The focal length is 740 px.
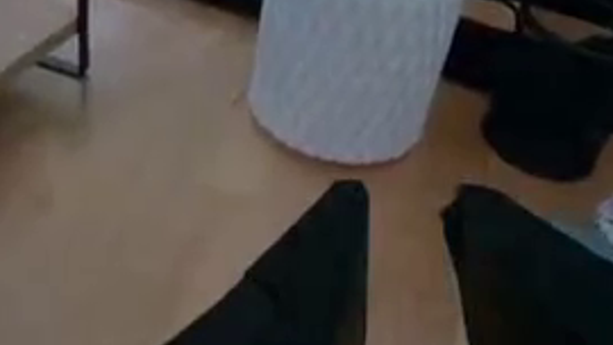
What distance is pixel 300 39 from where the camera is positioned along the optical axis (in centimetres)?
42.1

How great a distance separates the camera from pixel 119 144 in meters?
0.445

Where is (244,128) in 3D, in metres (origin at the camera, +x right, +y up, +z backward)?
(-0.040, 0.029, -0.478)

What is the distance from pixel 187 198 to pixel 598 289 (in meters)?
0.361

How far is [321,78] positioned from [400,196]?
0.287 ft

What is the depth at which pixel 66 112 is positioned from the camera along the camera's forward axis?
1.516 ft

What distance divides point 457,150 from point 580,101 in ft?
0.286

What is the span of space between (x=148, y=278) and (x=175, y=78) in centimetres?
17.7

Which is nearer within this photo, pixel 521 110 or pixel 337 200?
pixel 337 200

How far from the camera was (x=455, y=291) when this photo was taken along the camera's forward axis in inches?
15.69

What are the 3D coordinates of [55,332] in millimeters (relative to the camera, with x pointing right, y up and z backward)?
(-111, -70, -342)

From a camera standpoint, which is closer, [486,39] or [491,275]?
[491,275]

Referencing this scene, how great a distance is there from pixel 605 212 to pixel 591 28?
7.36 inches

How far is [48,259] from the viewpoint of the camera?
37.2cm

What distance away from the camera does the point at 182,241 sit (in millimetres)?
394

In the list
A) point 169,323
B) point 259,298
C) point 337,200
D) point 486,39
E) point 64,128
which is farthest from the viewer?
point 486,39

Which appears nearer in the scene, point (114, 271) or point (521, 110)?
point (114, 271)

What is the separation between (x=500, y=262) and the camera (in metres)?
0.081

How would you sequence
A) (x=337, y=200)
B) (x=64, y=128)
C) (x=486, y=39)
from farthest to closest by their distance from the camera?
(x=486, y=39) → (x=64, y=128) → (x=337, y=200)

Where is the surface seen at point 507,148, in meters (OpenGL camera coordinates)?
(0.137, 0.016, -0.497)

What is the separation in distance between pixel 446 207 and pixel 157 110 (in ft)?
0.631

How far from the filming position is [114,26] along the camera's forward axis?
54.7cm

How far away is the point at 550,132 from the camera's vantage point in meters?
0.487
